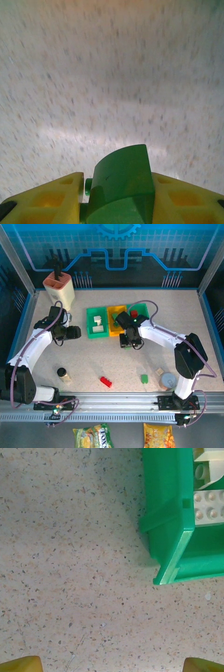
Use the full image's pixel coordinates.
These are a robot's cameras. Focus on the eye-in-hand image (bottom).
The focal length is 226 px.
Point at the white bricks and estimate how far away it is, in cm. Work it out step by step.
Position in the image: (213, 506)
Edges: (212, 490), (214, 524)
Size in pixels = √((214 - 212)² + (524 - 490)²) = 34 px
Physical size ≈ 3.2 cm
Distance from the camera = focal length × physical size / size in pixels = 226 × 3.2 / 34 = 21.3 cm
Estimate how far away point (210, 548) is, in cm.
24.0
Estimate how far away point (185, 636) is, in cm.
24.0
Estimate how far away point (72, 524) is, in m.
0.207
